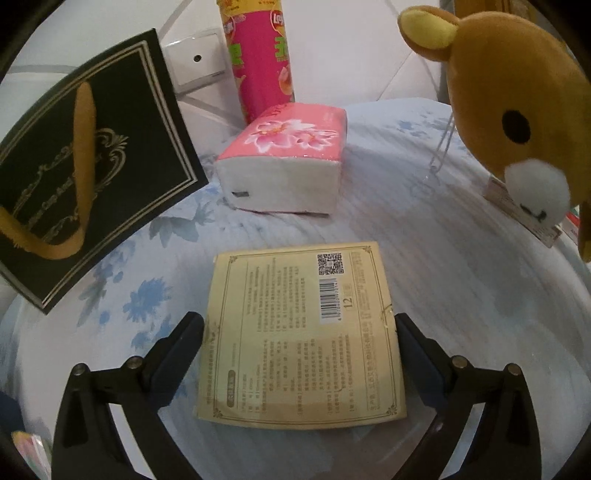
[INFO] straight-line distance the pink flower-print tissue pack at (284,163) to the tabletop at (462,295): 6 inches
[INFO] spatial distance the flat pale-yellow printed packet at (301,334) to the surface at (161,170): 7 inches
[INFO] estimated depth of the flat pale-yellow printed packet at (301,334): 4 inches
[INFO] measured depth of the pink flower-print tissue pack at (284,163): 5 inches
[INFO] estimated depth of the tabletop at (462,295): 5 inches
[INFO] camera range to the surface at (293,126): 6 inches
